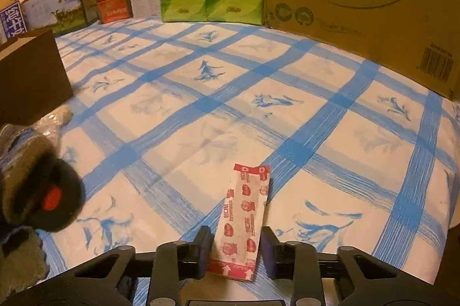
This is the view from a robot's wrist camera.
How much distance separates the camera from the red-printed packet? A rough figure will do. Tell me briefly. Measured from the camera, the red-printed packet is 6 inches away.
is the red-printed packet thinner than 2 inches across yes
